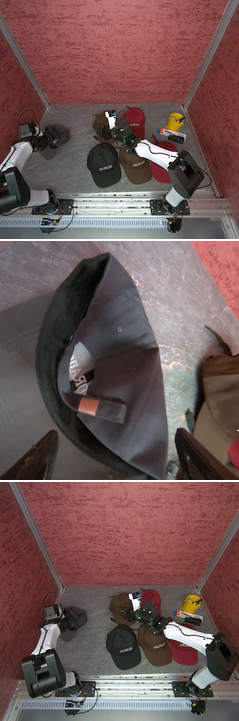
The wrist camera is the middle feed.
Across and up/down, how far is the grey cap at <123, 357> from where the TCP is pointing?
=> right: 0.9 cm / up: 0.7 cm
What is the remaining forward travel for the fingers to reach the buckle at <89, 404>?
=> around 4.5 cm
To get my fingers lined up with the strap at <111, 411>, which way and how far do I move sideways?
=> left: 0.6 cm
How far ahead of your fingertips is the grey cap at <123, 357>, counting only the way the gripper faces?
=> around 10.4 cm
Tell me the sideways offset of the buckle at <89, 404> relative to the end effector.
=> left: 3.0 cm
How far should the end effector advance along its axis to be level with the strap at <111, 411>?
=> around 3.8 cm
